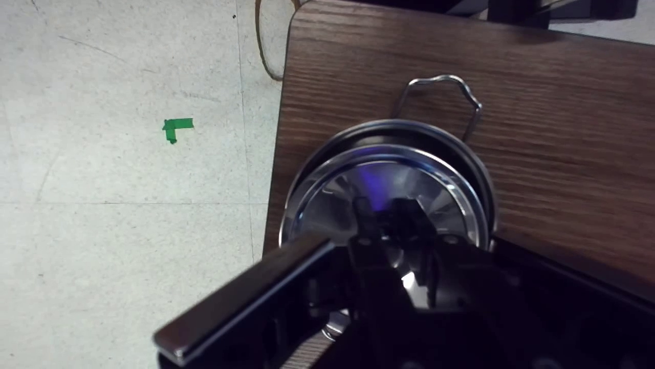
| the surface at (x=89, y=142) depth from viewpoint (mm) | 921 |
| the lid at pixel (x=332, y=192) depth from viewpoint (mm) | 170 |
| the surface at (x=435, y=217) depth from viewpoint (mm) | 163 |
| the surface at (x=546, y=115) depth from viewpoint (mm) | 182 |
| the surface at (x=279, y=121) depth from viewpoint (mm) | 191 |
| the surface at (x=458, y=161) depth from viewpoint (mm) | 167 |
